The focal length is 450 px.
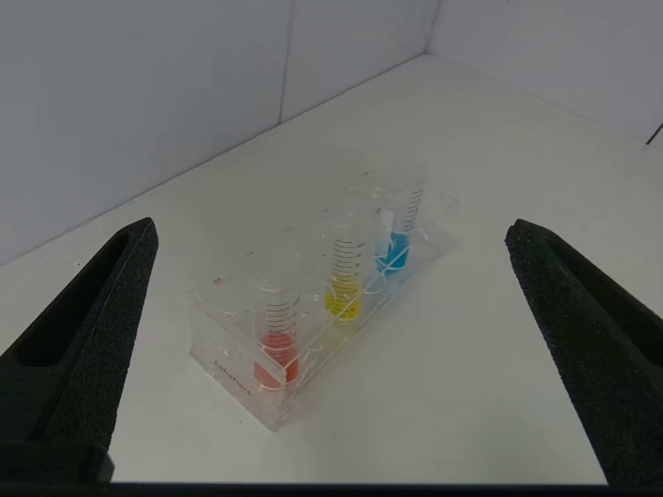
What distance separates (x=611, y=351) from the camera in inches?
3.28

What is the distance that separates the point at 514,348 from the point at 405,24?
1.769 feet

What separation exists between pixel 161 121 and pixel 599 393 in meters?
0.420

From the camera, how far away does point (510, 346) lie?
1.300 ft

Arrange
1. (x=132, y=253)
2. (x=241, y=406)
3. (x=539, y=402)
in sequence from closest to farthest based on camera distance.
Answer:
(x=132, y=253) < (x=241, y=406) < (x=539, y=402)

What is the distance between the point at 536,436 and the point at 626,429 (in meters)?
0.302

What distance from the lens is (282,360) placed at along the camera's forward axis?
0.283 meters

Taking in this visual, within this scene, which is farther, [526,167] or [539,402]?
[526,167]

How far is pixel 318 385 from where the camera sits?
338 mm

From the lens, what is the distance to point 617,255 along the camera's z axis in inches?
20.00

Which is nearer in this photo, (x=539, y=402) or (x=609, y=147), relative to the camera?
(x=539, y=402)

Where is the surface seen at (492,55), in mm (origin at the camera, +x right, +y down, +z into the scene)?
(265, -319, 754)

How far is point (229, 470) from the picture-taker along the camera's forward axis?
0.935ft

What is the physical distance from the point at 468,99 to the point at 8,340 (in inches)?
26.66

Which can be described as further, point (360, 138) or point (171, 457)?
point (360, 138)

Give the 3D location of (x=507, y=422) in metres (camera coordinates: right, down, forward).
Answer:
(0.131, 0.131, 0.346)

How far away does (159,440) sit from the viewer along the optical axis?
0.947ft

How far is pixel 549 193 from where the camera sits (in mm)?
569

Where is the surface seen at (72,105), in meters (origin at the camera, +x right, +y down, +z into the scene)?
(-0.204, -0.113, 0.332)

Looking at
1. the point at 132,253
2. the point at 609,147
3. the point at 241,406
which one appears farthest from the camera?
the point at 609,147

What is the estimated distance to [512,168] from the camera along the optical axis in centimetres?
59.3

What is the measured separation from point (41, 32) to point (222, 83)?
0.189 m

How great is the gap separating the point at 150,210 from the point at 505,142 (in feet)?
1.581
